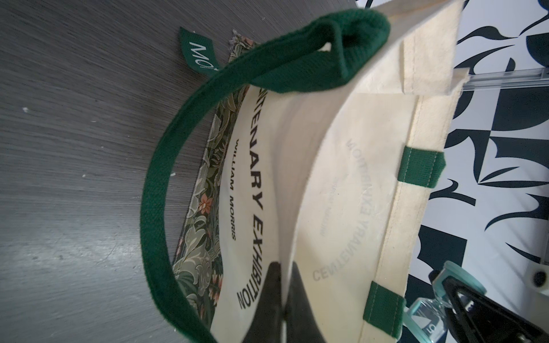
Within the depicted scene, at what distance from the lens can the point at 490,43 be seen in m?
0.535

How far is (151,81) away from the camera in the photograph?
7.69 inches

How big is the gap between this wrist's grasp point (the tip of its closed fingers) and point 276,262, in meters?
0.021

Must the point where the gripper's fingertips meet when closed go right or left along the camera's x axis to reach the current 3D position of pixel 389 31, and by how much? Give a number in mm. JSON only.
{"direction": "right", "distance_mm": 46}

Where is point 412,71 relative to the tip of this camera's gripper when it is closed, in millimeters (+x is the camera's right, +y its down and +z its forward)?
(113, -125, 64)

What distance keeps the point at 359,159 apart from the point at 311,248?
0.127m

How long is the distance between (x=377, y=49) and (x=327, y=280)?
257 millimetres

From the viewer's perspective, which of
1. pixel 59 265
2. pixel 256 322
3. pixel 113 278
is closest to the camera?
pixel 256 322

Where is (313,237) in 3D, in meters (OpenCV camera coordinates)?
(0.049, 0.089, 0.258)

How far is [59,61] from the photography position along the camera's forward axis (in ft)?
0.494

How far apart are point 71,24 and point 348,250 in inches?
13.78

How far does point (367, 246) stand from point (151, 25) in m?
0.339

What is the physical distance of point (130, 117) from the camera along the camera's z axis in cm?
18.8

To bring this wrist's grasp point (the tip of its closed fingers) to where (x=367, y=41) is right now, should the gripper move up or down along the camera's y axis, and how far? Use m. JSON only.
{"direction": "up", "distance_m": 0.096}

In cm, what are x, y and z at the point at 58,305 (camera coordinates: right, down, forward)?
(-19.8, 11.8, 17.4)

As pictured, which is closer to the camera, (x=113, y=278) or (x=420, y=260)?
(x=113, y=278)

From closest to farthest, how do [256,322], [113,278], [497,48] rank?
[256,322]
[113,278]
[497,48]

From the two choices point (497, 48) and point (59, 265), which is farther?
point (497, 48)

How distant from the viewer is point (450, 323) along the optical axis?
0.799ft

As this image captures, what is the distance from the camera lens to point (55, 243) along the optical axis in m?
0.166

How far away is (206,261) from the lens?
0.858ft

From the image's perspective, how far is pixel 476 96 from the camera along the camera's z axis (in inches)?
24.97

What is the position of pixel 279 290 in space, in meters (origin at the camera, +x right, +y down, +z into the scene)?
(0.001, 0.043, 0.072)

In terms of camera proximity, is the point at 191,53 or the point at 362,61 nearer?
the point at 362,61

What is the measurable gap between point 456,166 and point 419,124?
24.18 inches

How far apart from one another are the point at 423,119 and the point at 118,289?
0.372 meters

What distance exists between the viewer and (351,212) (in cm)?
26.0
